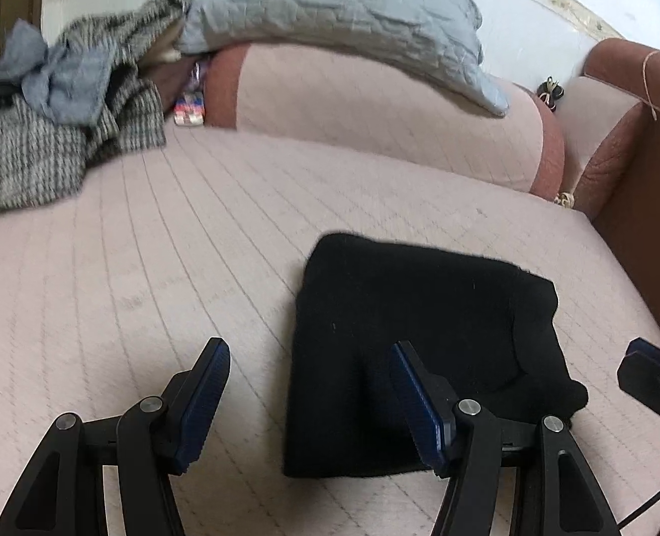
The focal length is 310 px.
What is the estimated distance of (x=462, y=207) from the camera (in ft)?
1.316

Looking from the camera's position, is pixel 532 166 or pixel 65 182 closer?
pixel 65 182

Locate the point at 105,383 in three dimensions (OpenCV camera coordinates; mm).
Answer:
(-138, 72, 145)

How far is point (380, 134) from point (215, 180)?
0.321 metres

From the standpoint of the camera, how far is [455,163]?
0.536m

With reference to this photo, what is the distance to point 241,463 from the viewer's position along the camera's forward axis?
135 mm

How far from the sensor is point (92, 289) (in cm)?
19.7

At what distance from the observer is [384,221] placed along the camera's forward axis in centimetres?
33.6

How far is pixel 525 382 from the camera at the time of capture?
0.151 m

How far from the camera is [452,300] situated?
0.181 meters

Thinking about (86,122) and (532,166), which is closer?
(86,122)

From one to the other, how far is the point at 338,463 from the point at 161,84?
0.630 metres

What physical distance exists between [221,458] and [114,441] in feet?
0.311

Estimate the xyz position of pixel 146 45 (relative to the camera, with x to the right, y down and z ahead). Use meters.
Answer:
(-0.311, -0.395, 0.364)

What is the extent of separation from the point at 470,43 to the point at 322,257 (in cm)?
51.8

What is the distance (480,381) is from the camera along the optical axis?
0.151m

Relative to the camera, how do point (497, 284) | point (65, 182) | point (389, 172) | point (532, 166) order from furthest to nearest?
point (532, 166) > point (389, 172) > point (65, 182) > point (497, 284)
